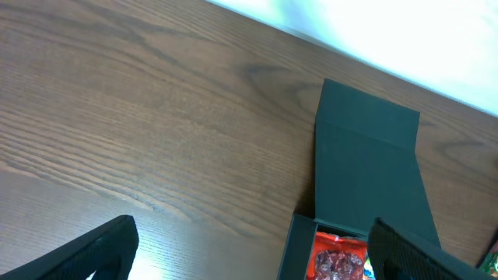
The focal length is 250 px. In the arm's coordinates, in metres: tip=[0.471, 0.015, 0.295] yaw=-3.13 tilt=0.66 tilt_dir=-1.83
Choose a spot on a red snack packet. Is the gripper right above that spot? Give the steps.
Red snack packet: at (338, 257)
Where the gripper would land: (209, 195)
Gap right in the image ≈ 0.187 m
Gap up in the image ≈ -0.086 m
Image right, in the arm's axes = (cos(yaw), sin(yaw)) = (cos(-3.13), sin(-3.13)) = (-1.000, -0.012)
Image up, in the arm's axes = (-sin(yaw), cos(yaw)) = (0.012, -1.000)
Move = gap right × image right + gap up × image up = 0.187 × (-1.000, -0.012) + (-0.086) × (0.012, -1.000) = (-0.188, 0.084) m
New position = tip + move = (0.471, 0.015) + (-0.188, 0.084) = (0.283, 0.099) m
Distance to move = √((-0.188)² + 0.084²) = 0.206 m
Lined up (within 0.02 m)? 0.206 ≥ 0.02, so no
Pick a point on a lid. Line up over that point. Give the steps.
Lid: at (369, 186)
Where the gripper would land: (209, 195)
Gap right in the image ≈ 0.238 m
Gap up in the image ≈ 0.016 m
Image right, in the arm's axes = (cos(yaw), sin(yaw)) = (cos(-3.13), sin(-3.13)) = (-1.000, -0.012)
Image up, in the arm's axes = (-sin(yaw), cos(yaw)) = (0.012, -1.000)
Move = gap right × image right + gap up × image up = 0.238 × (-1.000, -0.012) + 0.016 × (0.012, -1.000) = (-0.238, -0.019) m
New position = tip + move = (0.471, 0.015) + (-0.238, -0.019) = (0.233, -0.004) m
Distance to move = √((-0.238)² + (-0.019)²) = 0.239 m
Lined up before moving (within 0.02 m)? 0.239 ≥ 0.02, so no
